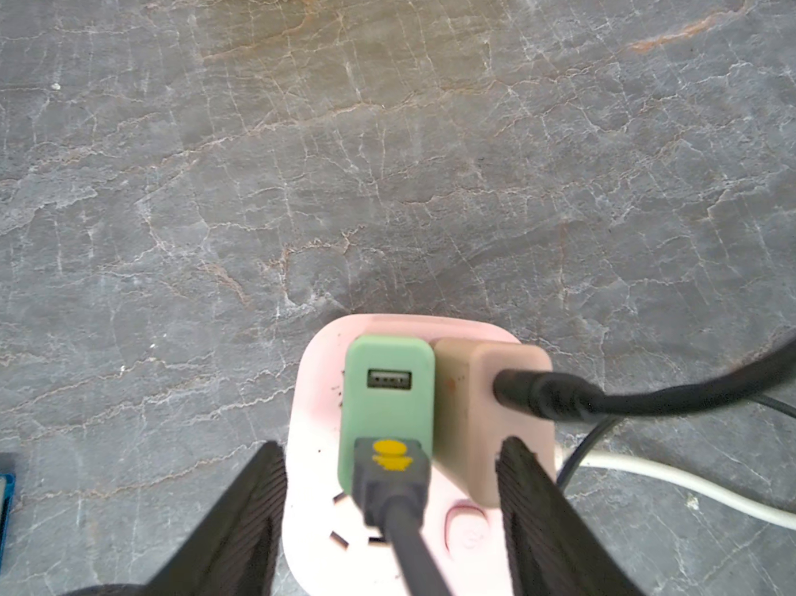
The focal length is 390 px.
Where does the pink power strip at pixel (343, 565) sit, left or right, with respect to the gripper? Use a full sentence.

With respect to the fingers, the pink power strip at pixel (343, 565) is located on the left.

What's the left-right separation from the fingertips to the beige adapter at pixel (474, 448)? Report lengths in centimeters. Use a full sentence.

For the fingers to line up with the beige adapter at pixel (474, 448), the hand should shift 2.0 cm to the right.

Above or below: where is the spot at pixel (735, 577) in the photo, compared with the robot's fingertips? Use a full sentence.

The spot at pixel (735, 577) appears below the robot's fingertips in the photo.

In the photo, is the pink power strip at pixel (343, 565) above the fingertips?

No.

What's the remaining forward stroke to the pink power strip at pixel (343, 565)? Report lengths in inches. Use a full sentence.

The forward offset of the pink power strip at pixel (343, 565) from the gripper's fingertips along the tool axis is 0.4 in.

